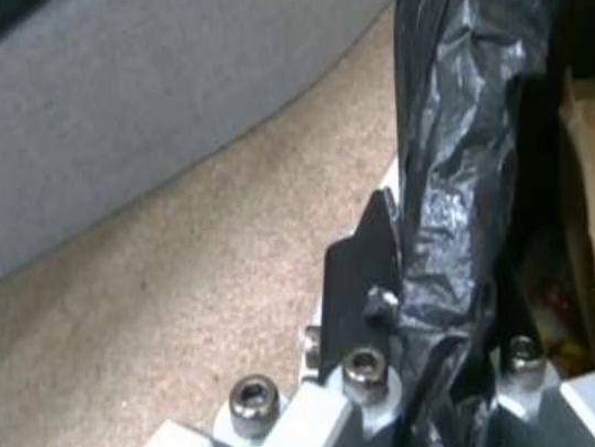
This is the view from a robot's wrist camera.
Determine whether the surface at column 221, row 316 is positioned at a distance of less than 25cm from the camera. Reply YES or NO. NO.
What's the z-distance of the surface at column 102, row 415 from the camera? Around 43.6cm.
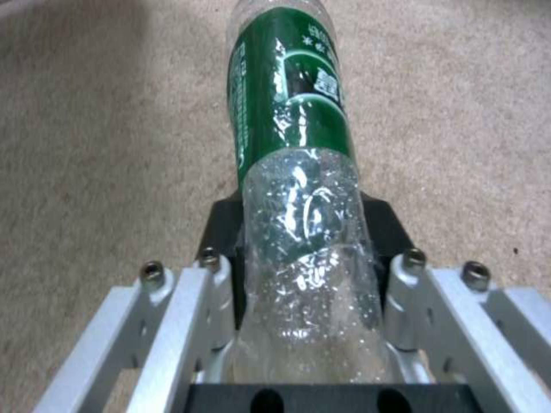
Determine whether the surface at column 19, row 253 is positioned at a distance of less than 30cm from the camera. Reply YES or NO. YES.
What's the z-distance of the surface at column 121, row 90 from the camera? Around 21.7cm.
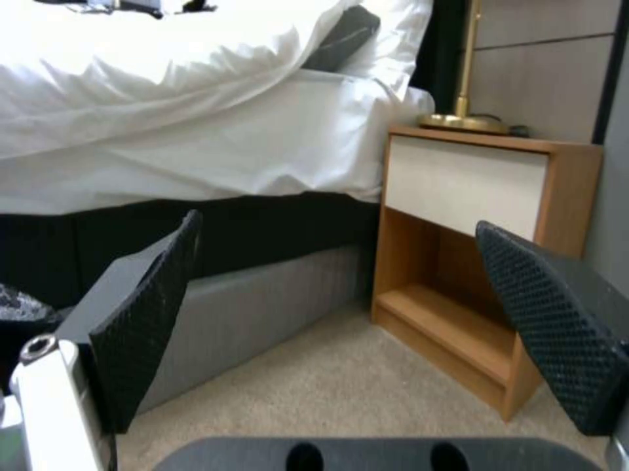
Determine whether the wooden nightstand at column 458, row 265 is positioned at a distance of less than 54cm from the camera. Reply YES or NO. NO.
What's the z-distance of the surface at column 148, row 306 from the camera? Around 8.5cm.
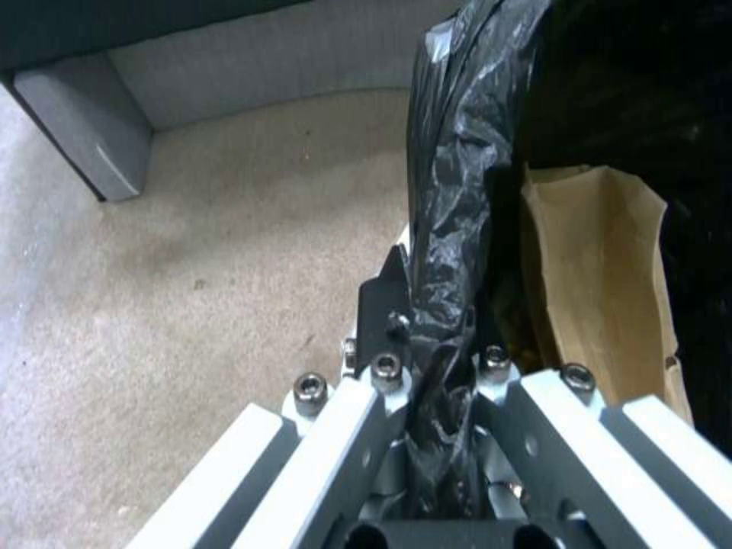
Determine whether the surface at column 104, row 133 is positioned at a distance of less than 130cm from the camera. Reply YES or NO. YES.
What's the z-distance of the surface at column 542, row 306 from the camera? Around 20.1cm.
